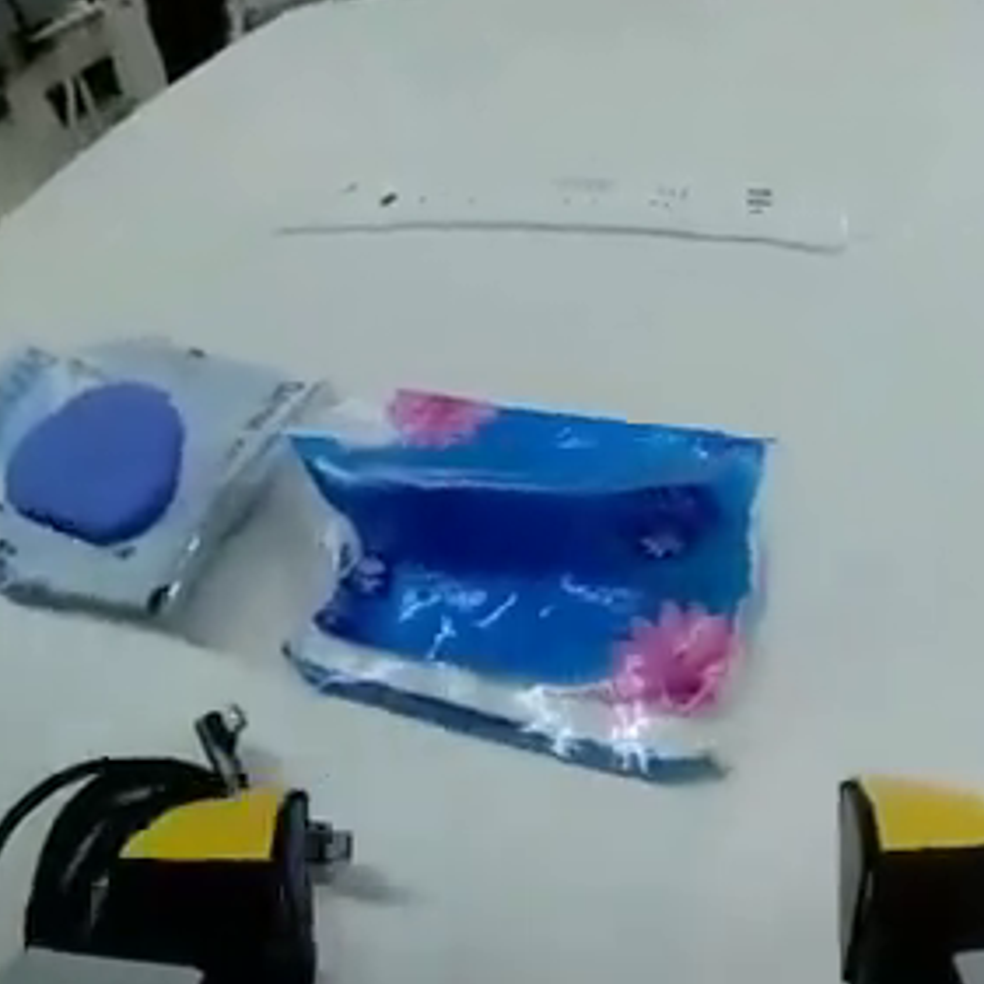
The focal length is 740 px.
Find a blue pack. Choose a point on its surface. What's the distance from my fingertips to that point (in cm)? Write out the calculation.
Where the fingertips would meet: at (629, 785), depth ≈ 12.8 cm
Blue pack: at (544, 572), depth ≈ 19.7 cm
Ahead = object depth - fingertip depth = 19.7 - 12.8 = 6.9 cm
Right of the fingertips ≈ -1.8 cm
Down from the fingertips ≈ -3.2 cm
Distance = √(ahead² + right² + down²) = √(6.9² + (-1.8)² + (-3.2)²) = 7.8 cm
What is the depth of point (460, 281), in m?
0.32
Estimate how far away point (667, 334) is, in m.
0.27
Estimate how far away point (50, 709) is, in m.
0.20
